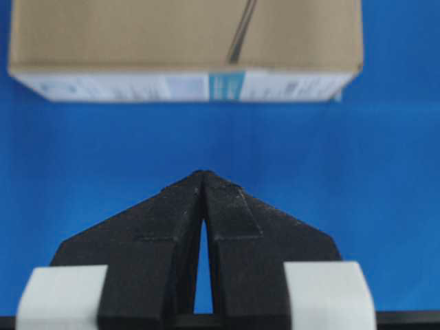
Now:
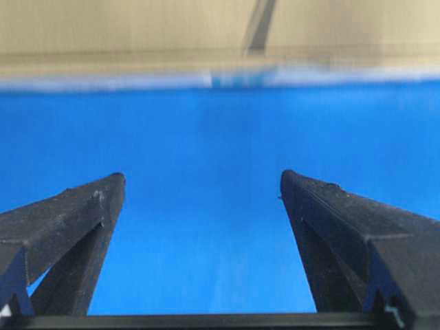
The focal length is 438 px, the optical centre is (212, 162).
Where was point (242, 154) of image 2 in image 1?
[230, 143]
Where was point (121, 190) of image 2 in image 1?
moved
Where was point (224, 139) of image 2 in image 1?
[219, 133]
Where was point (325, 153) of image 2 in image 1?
[283, 144]
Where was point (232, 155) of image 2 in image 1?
[224, 143]
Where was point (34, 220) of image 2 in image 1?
on the gripper
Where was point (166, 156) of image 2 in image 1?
[182, 143]
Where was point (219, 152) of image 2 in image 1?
[216, 141]
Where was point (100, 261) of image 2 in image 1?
on the gripper
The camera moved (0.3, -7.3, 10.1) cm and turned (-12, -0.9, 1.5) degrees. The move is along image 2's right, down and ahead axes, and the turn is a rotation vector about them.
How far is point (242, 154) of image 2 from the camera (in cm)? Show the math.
Match in image 1: (230, 143)
Lens distortion: small
Corrected for the turn = (230, 143) rotated by (12, 0.9, -1.5) degrees = (236, 48)
Shift in y = 48 − 154 = -106 px
Pixels from centre = 48 − 162 = -114 px
Depth = (focal length × move down − pixels from centre × move ahead) / shift = (438 × (-7.3) − (-114) × 10.1) / (-106) = (-3197.4 − (-1151.4)) / (-106) = -2046 / (-106) = 19.3 cm
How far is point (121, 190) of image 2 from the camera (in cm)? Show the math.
Match in image 1: it moved, so can't triangulate
Depth by eye ≈ 16.4 cm
